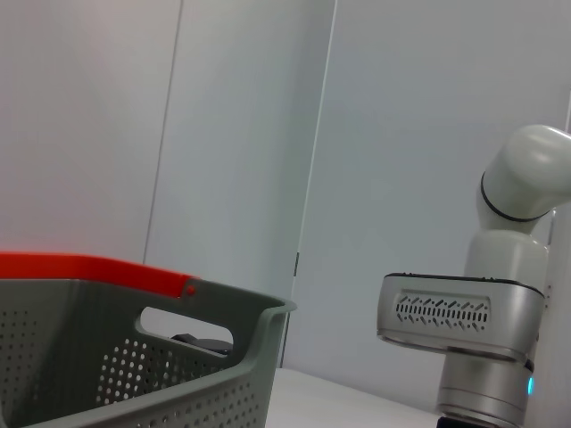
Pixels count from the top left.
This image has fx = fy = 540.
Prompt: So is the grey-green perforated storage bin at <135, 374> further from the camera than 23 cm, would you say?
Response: Yes.

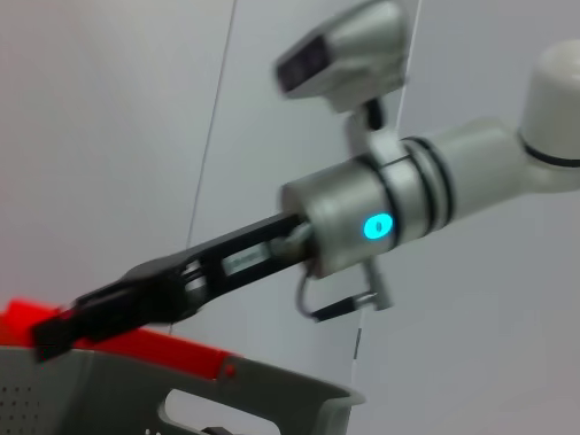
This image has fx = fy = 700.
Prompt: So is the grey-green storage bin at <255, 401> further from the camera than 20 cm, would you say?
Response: Yes.

